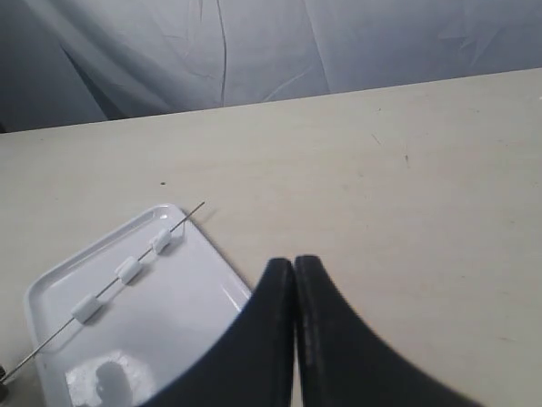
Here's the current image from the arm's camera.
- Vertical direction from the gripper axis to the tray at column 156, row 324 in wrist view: down
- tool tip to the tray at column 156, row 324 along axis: 0.25m
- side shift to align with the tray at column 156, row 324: 0.13m to the left
